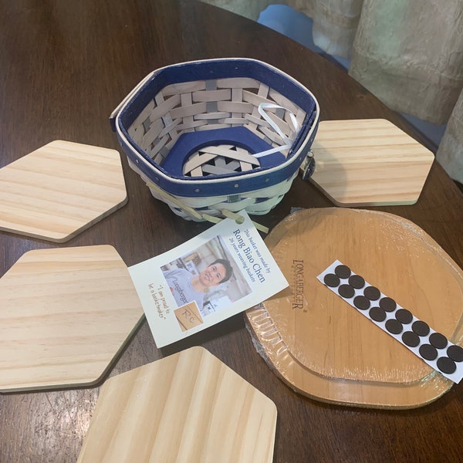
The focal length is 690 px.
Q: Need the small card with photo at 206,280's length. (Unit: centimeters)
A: Approx. 10.2 cm.
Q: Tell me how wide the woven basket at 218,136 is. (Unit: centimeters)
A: Approx. 15.9 cm.
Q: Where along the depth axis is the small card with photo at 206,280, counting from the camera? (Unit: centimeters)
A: Approx. 51.9 cm.
